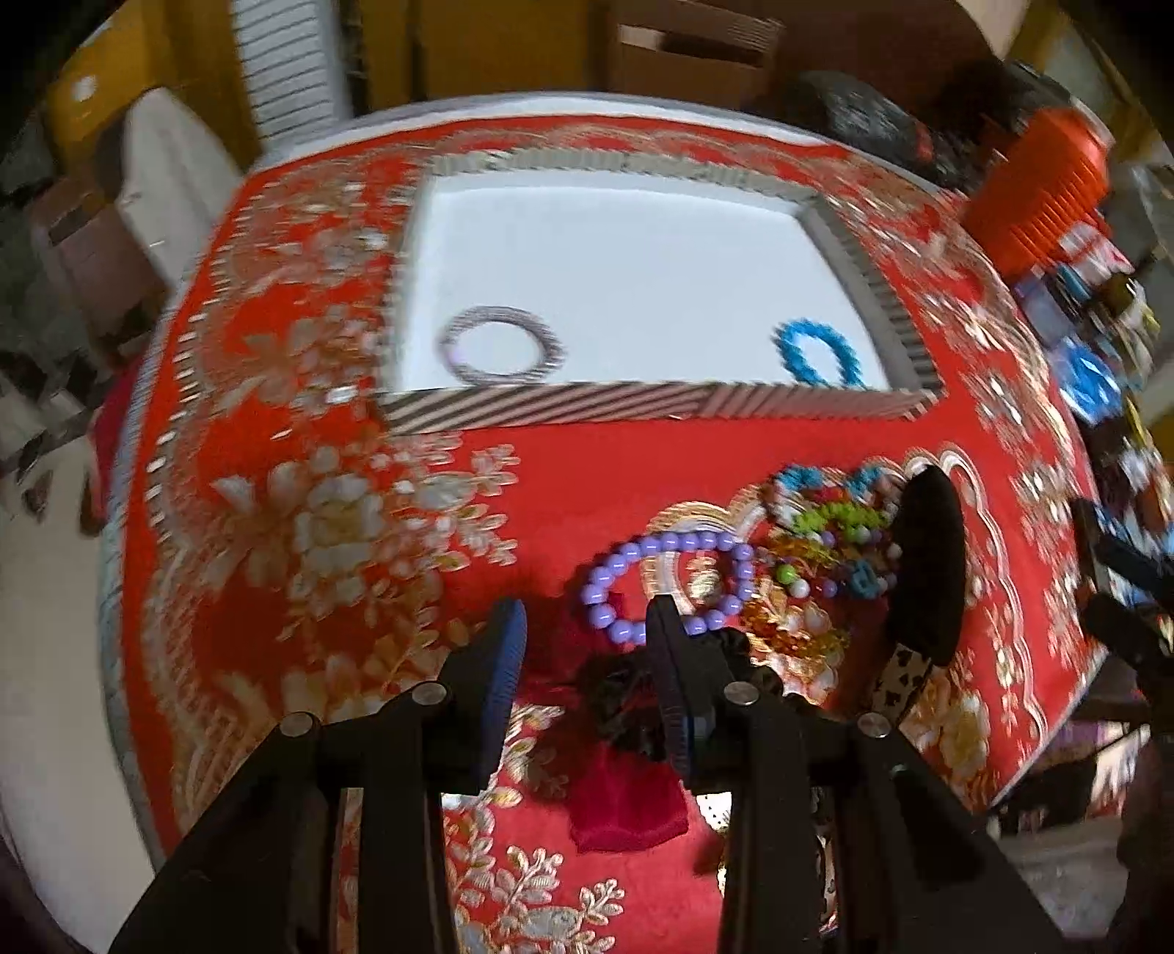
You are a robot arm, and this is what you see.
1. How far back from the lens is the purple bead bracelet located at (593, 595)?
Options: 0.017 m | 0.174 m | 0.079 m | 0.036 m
0.174 m
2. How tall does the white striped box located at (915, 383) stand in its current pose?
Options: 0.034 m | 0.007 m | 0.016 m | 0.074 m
0.034 m
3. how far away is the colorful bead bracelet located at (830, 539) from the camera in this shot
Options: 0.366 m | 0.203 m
0.203 m
